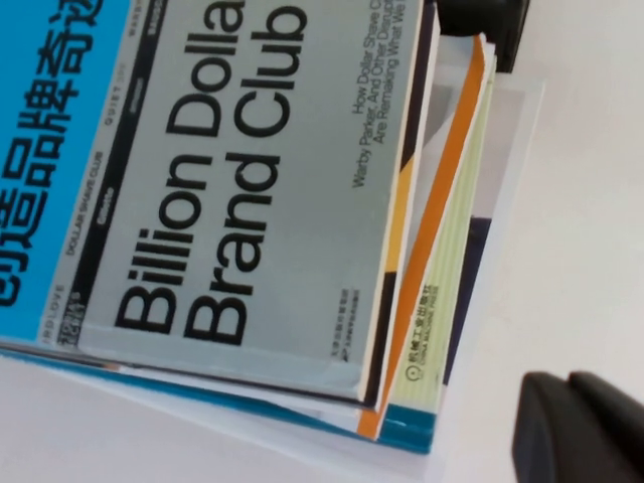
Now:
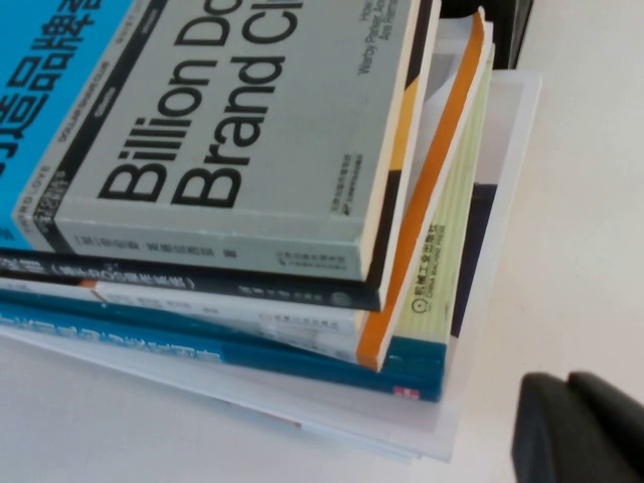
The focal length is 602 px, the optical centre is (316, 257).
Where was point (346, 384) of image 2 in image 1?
[348, 437]
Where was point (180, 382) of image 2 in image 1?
[202, 421]
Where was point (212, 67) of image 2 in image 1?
[208, 166]
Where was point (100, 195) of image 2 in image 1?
[116, 323]
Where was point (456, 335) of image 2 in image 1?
[446, 383]
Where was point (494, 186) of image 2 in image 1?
[489, 220]
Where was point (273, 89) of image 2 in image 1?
[270, 199]
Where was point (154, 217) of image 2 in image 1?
[169, 351]
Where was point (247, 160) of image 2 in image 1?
[250, 289]
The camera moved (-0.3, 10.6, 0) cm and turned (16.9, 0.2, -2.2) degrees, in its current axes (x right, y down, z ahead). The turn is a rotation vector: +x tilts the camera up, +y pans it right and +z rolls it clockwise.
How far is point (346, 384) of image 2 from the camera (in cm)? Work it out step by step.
Match in image 1: (348, 437)
Lens distortion: small
With the camera's turn undone = (348, 437) rotated by (-16.9, -0.2, 2.2) degrees = (339, 657)
Disparity in y = 657 - 384 = 273 px
Pixels from centre = 657 - 257 = 400 px
Depth = (focal length * move down - pixels from centre * move ahead) / disparity = (602 * 10.6 - 400 * 0) / 273 = (6381.2 - 0) / 273 = 6381.2 / 273 = 23.4 cm
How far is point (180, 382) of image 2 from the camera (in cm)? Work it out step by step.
Match in image 1: (202, 421)
Lens distortion: small
With the camera's turn undone = (202, 421) rotated by (-16.9, -0.2, 2.2) degrees = (173, 630)
Disparity in y = 630 - 382 = 248 px
Pixels from centre = 630 - 257 = 373 px
Depth = (focal length * move down - pixels from centre * move ahead) / disparity = (602 * 10.6 - 373 * 0) / 248 = (6381.2 - 0) / 248 = 6381.2 / 248 = 25.7 cm
